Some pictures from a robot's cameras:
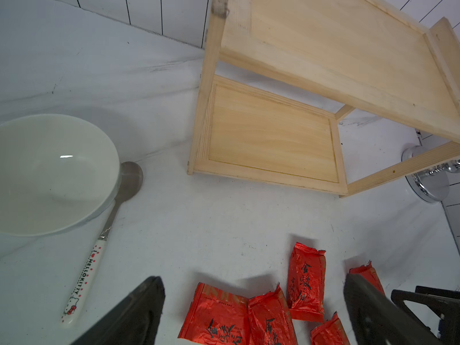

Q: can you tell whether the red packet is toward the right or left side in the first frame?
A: right
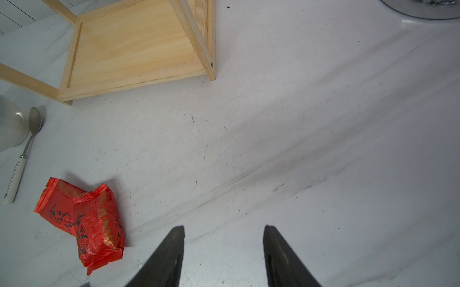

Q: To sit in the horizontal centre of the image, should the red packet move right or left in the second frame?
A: right
